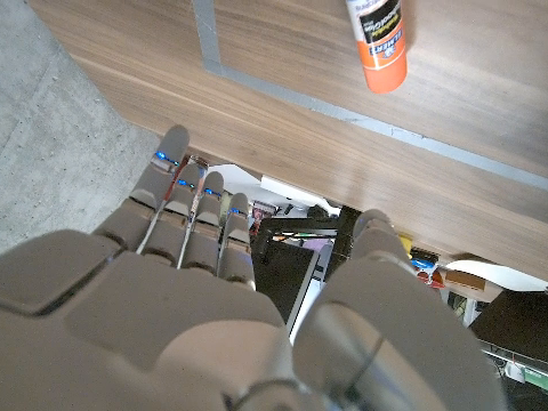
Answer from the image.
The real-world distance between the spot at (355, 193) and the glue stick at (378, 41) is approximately 306 millimeters.
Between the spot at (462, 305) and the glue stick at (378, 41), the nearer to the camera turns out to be the glue stick at (378, 41).
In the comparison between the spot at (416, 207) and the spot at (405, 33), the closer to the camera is the spot at (405, 33).
